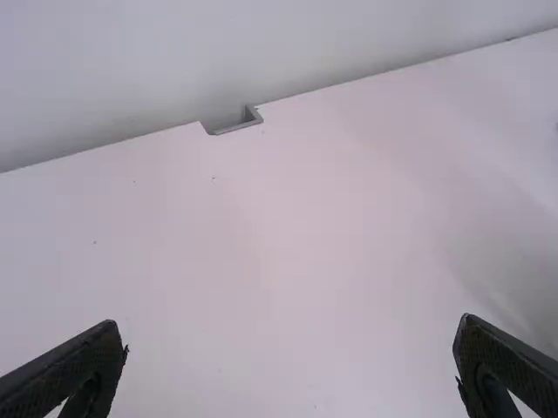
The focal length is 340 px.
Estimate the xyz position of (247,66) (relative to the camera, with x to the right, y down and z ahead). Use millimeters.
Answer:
(-45, -167, 388)

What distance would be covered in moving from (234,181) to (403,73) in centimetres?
32.0

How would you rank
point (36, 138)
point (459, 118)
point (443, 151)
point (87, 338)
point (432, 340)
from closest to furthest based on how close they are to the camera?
point (87, 338) < point (432, 340) < point (36, 138) < point (443, 151) < point (459, 118)

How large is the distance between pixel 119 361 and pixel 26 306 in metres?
0.199

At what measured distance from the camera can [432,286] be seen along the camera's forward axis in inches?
10.96

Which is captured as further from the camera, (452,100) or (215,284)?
(452,100)

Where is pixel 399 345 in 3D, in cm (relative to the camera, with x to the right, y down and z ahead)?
(8.2, 9.7, 24.6)

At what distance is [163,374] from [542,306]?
297 millimetres

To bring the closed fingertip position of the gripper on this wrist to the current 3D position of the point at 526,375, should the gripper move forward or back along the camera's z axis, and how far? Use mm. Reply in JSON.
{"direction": "back", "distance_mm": 28}

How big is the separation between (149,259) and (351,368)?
17.2cm

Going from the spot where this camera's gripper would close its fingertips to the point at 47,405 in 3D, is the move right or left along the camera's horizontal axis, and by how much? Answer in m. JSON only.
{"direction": "left", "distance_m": 0.047}

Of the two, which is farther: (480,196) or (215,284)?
(480,196)

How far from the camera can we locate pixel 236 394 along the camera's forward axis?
0.216 metres

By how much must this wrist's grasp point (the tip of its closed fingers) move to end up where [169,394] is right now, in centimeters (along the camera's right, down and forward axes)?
(-7.4, 8.0, 11.7)

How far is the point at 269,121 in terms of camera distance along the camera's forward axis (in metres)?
0.391

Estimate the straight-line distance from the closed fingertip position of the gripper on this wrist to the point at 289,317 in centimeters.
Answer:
16.2

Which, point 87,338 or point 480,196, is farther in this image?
point 480,196

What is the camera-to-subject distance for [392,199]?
0.333 m

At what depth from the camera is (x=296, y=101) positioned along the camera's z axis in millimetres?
420

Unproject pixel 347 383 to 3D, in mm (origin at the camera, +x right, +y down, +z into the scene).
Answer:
(41, 115, 226)

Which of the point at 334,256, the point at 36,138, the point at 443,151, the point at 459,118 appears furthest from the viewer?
the point at 459,118

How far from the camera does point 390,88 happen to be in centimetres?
45.9

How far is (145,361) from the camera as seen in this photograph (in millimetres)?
222

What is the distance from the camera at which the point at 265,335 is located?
0.241 metres

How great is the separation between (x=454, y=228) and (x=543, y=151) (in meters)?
0.196

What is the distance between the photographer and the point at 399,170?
36.0 cm

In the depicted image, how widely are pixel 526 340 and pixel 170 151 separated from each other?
35.1cm
